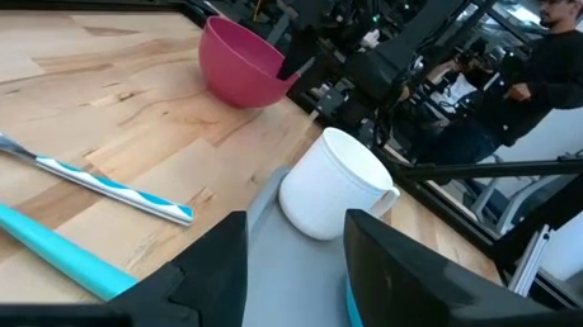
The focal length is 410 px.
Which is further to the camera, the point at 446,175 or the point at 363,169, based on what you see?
the point at 446,175

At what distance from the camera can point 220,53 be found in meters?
0.493

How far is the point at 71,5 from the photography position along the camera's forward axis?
47.8 centimetres

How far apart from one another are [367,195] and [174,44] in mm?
382

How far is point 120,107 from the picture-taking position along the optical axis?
1.281ft

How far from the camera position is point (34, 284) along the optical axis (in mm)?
214

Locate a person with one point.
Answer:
(548, 52)

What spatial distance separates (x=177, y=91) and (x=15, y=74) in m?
0.186

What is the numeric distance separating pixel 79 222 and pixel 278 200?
0.211m

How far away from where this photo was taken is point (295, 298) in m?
0.341

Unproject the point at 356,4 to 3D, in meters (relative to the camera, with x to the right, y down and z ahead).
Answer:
(0.074, -0.184, 0.477)

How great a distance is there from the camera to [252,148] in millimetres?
496

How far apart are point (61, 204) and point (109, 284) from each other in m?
0.072

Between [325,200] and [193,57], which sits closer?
[325,200]

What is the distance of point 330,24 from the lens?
1.611 feet

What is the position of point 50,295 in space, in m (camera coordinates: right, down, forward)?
(-0.132, 0.073, 0.216)

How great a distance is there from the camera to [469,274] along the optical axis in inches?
2.87
